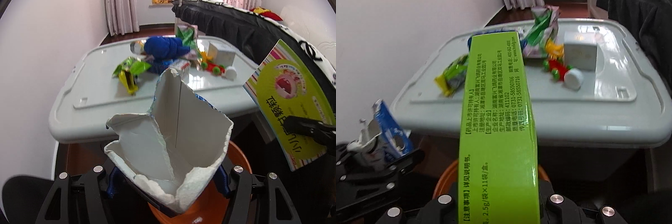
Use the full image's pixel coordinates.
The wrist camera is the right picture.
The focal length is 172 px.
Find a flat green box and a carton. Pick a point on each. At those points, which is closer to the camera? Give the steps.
Flat green box: pixel (500, 141), depth ≈ 6.8 cm
Carton: pixel (387, 133), depth ≈ 15.1 cm
Depths: 6.8 < 15.1
Closer: flat green box
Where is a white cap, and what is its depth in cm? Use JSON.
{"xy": [573, 79], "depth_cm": 25.7}
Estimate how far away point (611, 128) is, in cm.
20.6
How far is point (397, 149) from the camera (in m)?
0.17
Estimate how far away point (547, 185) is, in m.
0.09
